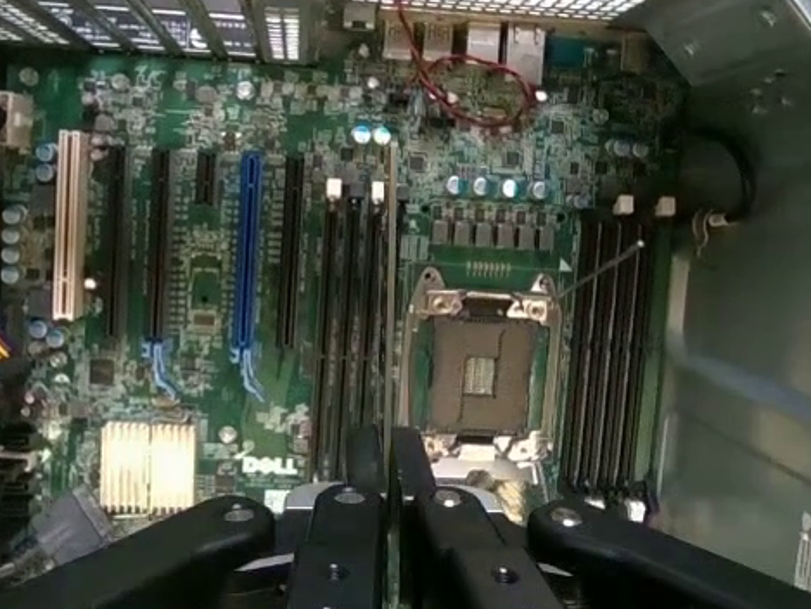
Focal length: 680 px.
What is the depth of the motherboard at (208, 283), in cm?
32.9
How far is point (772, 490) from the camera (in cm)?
26.5
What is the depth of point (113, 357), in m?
0.326
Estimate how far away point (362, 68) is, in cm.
32.2
